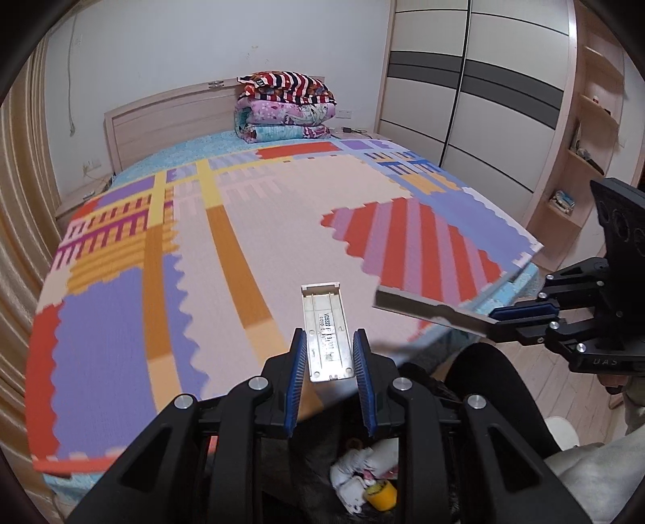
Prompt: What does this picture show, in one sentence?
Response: A black gripper holds a small pale rectangular object with a label in front of a bed with a colourful cover.

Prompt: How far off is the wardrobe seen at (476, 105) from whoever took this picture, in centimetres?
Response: 125.9 centimeters.

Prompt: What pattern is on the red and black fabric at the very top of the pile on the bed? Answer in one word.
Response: Striped

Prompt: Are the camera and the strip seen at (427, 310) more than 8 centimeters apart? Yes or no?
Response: Yes.

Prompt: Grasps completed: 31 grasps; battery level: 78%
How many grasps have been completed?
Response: 31 grasps have been completed.

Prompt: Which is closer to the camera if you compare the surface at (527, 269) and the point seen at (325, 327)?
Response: The point seen at (325, 327).

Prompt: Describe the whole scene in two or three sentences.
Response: This is a bedroom with a bed covered in a bright orange, purple and beige patterned spread, with folded bedding piled near the headboard. A large light-coloured wardrobe with dark bands and some corner shelves stand behind it, and a shiny curtain hangs on the left. In the foreground, a black two-jawed gripper holds a small pale object, and part of another gripper is visible on the right.

